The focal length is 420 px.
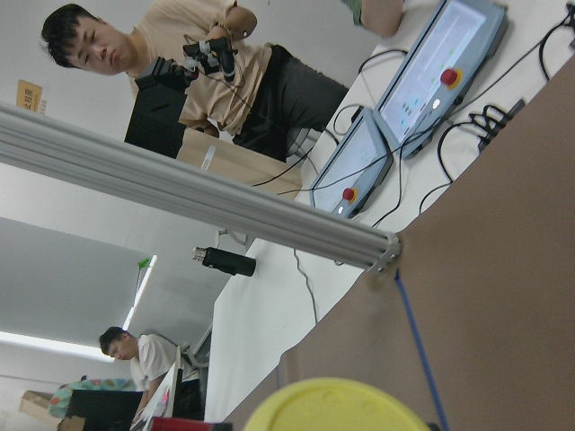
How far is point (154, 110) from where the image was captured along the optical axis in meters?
1.119

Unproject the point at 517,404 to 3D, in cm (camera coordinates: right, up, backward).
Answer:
(22.0, -18.3, -39.7)

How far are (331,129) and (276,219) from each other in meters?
0.752

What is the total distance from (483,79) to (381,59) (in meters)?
0.417

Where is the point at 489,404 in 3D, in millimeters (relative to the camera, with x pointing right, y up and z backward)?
(205, -195, -424)

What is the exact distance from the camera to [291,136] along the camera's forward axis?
5.351 feet

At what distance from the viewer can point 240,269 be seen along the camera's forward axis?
1495 millimetres

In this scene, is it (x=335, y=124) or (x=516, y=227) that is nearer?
(x=516, y=227)

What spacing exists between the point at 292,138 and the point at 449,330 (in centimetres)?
123.3

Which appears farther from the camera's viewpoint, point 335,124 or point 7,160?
point 335,124

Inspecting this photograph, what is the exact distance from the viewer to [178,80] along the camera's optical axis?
1.096 metres

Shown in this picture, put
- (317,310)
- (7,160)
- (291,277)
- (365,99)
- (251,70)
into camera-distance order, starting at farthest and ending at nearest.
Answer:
(251,70) → (291,277) → (365,99) → (317,310) → (7,160)

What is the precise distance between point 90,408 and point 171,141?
1.513 m

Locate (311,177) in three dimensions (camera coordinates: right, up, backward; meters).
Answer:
(0.070, 0.113, -1.270)

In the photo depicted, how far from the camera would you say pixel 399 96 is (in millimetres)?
899

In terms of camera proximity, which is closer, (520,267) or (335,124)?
(520,267)

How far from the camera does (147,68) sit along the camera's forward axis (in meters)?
1.105

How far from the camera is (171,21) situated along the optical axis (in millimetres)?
1469

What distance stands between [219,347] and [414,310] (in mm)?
1201

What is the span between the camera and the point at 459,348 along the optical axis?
47.8cm

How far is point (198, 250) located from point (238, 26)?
0.805 m

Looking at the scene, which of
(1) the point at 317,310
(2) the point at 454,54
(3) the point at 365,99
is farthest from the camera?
(3) the point at 365,99

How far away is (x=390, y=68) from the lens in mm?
1027
